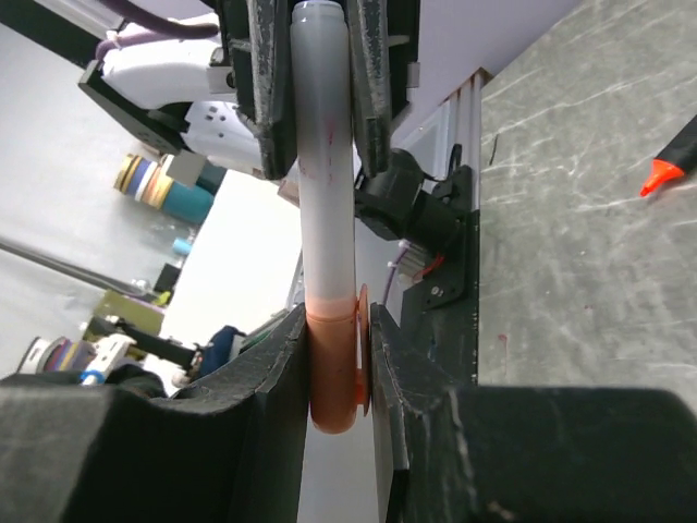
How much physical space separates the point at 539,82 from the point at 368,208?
27.6cm

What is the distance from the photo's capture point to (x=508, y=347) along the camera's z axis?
390 mm

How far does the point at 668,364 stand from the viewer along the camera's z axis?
0.272 m

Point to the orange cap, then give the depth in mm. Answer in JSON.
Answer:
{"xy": [332, 375], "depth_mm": 121}

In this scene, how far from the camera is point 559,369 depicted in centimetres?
33.6

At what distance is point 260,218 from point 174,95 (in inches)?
43.08

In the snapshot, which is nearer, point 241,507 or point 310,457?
point 241,507

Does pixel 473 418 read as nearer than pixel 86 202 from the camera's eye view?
Yes

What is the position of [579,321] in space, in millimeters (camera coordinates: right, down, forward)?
(178, 50, 339)

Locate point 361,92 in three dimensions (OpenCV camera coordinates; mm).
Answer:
(1, -34, 88)

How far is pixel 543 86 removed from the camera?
1.674 feet

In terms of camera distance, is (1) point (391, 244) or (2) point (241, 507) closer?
(2) point (241, 507)

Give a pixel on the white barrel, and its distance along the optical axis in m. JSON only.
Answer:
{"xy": [323, 163], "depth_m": 0.100}

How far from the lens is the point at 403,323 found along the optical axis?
1.783 feet

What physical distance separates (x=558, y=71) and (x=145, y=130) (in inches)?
18.34

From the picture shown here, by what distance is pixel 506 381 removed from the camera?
37.4 centimetres

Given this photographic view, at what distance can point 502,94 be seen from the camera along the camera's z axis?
58.5 cm

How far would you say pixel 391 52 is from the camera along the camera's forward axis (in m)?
0.144

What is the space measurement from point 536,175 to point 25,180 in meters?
2.703
